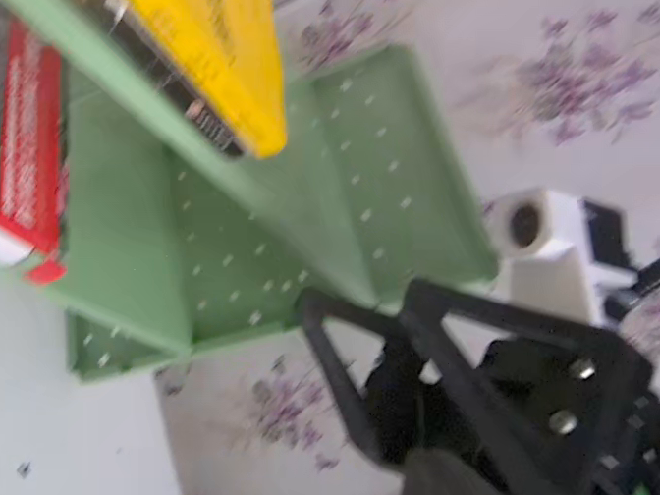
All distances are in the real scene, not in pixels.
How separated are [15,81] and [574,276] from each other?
0.298 m

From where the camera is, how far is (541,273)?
15.09 inches

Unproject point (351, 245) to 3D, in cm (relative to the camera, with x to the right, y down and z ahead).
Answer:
(1.0, -0.4, 53.1)

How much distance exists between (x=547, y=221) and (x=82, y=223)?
27.3 cm

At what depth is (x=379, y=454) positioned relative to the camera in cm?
37.0

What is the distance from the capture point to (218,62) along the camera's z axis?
0.798ft

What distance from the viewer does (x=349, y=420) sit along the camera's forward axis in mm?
369

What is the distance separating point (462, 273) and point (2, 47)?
1.144 feet

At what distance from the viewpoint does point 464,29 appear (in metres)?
0.762

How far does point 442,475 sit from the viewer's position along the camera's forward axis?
10.5cm

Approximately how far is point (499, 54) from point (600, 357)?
508 mm

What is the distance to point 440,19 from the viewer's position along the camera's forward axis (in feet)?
2.511

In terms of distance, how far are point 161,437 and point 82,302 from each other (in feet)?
1.108

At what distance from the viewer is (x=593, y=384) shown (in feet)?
0.990

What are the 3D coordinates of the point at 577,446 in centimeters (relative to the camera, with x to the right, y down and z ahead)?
(7.8, 6.1, 29.2)

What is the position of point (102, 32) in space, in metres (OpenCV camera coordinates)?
(-0.075, -0.068, 0.212)

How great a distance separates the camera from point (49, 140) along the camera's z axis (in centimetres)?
37.0
